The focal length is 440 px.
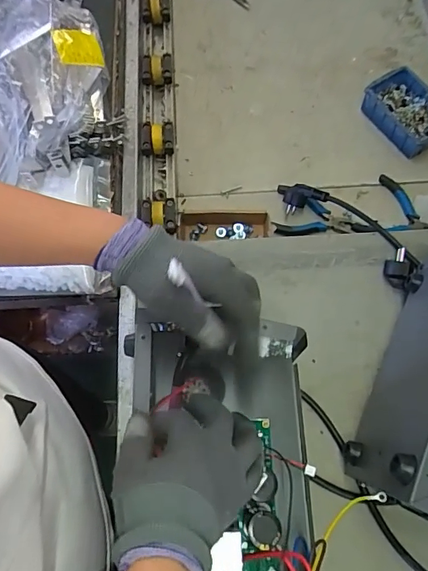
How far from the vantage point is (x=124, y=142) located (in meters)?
0.67

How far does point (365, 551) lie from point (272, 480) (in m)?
0.20

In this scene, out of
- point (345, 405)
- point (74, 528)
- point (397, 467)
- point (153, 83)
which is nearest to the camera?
point (74, 528)

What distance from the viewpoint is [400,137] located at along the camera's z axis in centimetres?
73.2

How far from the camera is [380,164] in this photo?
73.8 cm

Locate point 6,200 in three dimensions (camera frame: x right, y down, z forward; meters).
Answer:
(-0.159, -0.065, 0.338)

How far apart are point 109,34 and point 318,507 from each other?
31.47 inches

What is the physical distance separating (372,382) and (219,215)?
327 mm

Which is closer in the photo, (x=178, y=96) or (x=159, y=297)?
(x=159, y=297)

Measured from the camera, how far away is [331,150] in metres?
0.76

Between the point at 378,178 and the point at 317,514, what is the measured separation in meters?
0.51

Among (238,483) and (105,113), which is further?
(105,113)

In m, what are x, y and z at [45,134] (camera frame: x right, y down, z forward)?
(-0.237, -0.213, 0.616)

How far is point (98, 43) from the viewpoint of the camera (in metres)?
0.67

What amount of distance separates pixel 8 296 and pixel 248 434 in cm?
38.7

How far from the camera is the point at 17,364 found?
1.405 feet

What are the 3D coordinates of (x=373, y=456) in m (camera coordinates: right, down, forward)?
(0.174, 0.185, 0.491)

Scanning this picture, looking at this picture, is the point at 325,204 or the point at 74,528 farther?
the point at 325,204

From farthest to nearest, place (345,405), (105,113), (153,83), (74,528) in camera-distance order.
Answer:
1. (153,83)
2. (105,113)
3. (345,405)
4. (74,528)

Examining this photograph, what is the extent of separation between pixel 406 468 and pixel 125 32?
0.77m

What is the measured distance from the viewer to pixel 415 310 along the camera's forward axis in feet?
1.81

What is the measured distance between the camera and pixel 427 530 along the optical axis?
1.708 feet

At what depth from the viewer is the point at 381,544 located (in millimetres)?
515
